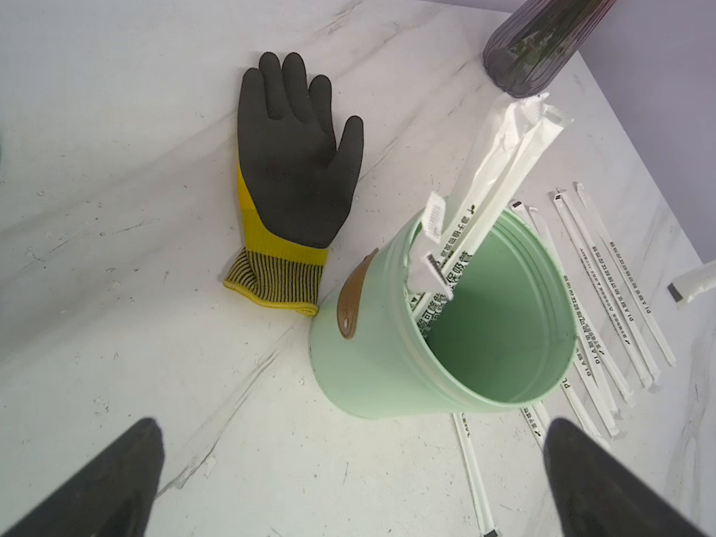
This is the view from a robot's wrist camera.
I need the approach-axis distance from the fingertips to the black-and-yellow rubber-coated work glove near (x=296, y=174). Measure in millimetres.
259 mm

Should the jaws be shifted right to match up with the black-and-yellow rubber-coated work glove near (x=296, y=174)?
No

